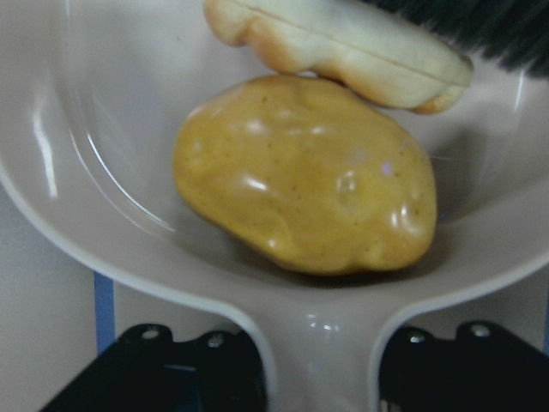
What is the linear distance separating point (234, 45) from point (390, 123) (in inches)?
2.25

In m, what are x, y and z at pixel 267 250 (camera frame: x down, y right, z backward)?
(0.015, -0.005, -0.130)

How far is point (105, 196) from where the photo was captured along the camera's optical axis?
0.172 metres

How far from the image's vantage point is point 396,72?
0.126m

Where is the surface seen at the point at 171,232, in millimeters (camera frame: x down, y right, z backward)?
(12, -49, -178)

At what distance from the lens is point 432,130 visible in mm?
181

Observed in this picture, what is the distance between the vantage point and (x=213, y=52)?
17.5cm

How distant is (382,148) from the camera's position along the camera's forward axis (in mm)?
125

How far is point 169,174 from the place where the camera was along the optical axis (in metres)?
0.181

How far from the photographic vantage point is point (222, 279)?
0.143 m

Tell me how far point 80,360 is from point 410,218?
0.183 metres

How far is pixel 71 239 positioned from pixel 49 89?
0.232 ft

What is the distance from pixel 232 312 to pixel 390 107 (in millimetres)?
85

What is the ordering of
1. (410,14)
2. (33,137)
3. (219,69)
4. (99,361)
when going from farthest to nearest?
(219,69), (33,137), (410,14), (99,361)

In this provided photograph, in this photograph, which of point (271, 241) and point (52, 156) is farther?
point (52, 156)

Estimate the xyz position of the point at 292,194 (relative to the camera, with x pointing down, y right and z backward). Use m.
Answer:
(-0.003, 0.003, -0.123)

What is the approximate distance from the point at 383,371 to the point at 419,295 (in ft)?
0.097

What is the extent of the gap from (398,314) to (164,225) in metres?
0.110

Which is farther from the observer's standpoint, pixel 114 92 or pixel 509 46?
pixel 114 92

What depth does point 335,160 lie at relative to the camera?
4.80 inches

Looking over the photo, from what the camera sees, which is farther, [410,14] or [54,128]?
[54,128]

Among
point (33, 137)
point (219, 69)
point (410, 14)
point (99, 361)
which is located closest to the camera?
point (99, 361)

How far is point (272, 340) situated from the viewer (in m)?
0.109
